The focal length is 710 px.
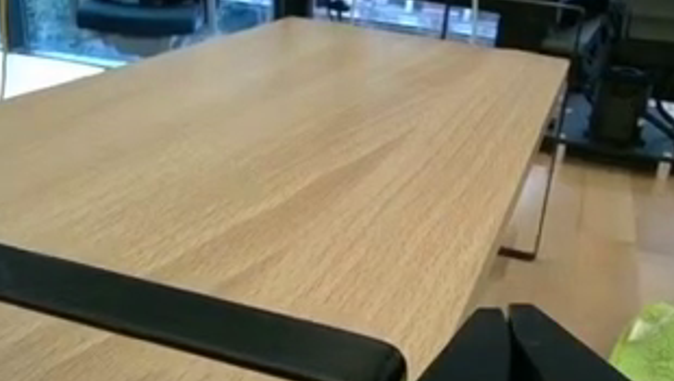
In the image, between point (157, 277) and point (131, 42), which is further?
point (131, 42)

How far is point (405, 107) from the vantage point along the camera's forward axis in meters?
0.309

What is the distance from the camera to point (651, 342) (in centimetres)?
37.5

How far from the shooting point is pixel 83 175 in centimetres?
21.7

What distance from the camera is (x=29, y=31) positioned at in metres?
2.994

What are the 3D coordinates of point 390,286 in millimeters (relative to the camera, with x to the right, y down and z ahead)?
(13, 23, 168)

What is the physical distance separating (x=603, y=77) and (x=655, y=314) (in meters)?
0.369

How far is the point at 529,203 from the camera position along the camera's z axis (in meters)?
0.600

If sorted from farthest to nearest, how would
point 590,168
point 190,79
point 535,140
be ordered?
point 590,168 → point 190,79 → point 535,140

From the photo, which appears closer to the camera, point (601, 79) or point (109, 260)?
point (109, 260)

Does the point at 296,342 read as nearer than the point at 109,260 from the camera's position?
Yes

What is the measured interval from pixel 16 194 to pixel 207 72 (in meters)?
0.155

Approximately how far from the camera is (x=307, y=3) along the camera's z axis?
3.908 ft

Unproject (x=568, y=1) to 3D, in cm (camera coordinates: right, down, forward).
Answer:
(34.7, -28.4, 102.6)

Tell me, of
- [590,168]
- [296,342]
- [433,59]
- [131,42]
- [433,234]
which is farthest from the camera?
[131,42]

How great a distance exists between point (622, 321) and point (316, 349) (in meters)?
0.358

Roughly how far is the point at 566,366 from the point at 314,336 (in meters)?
0.062

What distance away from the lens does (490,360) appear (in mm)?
81

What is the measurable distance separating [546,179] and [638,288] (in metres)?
0.200

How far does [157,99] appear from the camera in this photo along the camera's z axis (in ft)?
0.968

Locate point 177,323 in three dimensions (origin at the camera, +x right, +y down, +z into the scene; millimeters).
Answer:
(-29, 25, 135)

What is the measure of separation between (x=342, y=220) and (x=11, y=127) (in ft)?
0.408

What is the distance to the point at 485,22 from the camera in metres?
1.089
